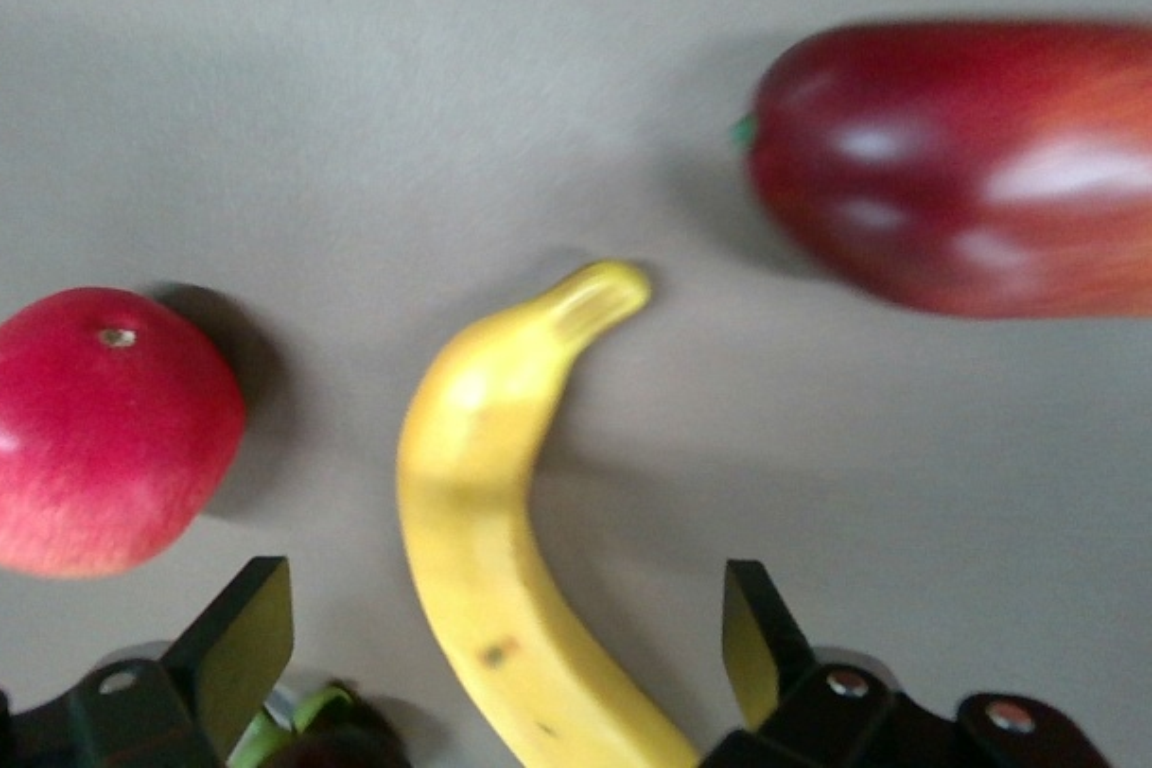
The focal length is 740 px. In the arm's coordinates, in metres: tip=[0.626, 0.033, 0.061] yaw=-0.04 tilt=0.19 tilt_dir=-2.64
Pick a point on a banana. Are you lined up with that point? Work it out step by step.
Banana: at (540, 678)
Spot straight below the gripper: (555, 479)
Gap right in the picture ≈ 0.000 m
Gap up in the picture ≈ -0.045 m
Picture right, in the arm's axes = (cos(yaw), sin(yaw)) = (cos(-0.04), sin(-0.04)) = (0.999, -0.040)
Picture up, in the arm's axes = (-sin(yaw), cos(yaw)) = (0.040, 0.999)
Move = gap right * picture right + gap up * picture up = 0.000 * (0.999, -0.040) + (-0.045) * (0.040, 0.999) = (-0.002, -0.045) m
Goal = tip + move = (0.626, 0.033) + (-0.002, -0.045) = (0.624, -0.012) m
Distance to move = sqrt((-0.002)^2 + (-0.045)^2) = 0.045 m
Lined up (within 0.02 m)? 0.045 >= 0.02, so no
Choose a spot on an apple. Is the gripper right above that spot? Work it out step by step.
Apple: at (95, 413)
Spot straight below the gripper: (555, 479)
Gap right in the picture ≈ -0.106 m
Gap up in the picture ≈ 0.038 m
Picture right, in the arm's axes = (cos(yaw), sin(yaw)) = (cos(-0.04), sin(-0.04)) = (0.999, -0.040)
Picture up, in the arm's axes = (-sin(yaw), cos(yaw)) = (0.040, 0.999)
Move = gap right * picture right + gap up * picture up = -0.106 * (0.999, -0.040) + 0.038 * (0.040, 0.999) = (-0.104, 0.042) m
Goal = tip + move = (0.626, 0.033) + (-0.104, 0.042) = (0.522, 0.075) m
Distance to move = sqrt((-0.104)^2 + 0.042^2) = 0.112 m
Lined up (within 0.02 m)? 0.112 >= 0.02, so no
